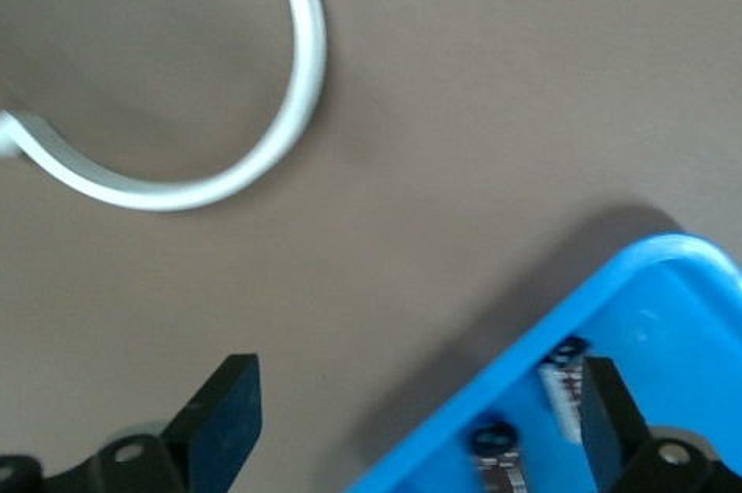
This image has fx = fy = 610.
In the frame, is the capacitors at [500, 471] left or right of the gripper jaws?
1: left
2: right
2
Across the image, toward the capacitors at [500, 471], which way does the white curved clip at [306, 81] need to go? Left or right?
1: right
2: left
1
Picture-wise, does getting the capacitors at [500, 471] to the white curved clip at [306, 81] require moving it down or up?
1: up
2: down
1
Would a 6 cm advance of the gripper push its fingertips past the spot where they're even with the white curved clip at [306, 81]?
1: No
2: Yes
1
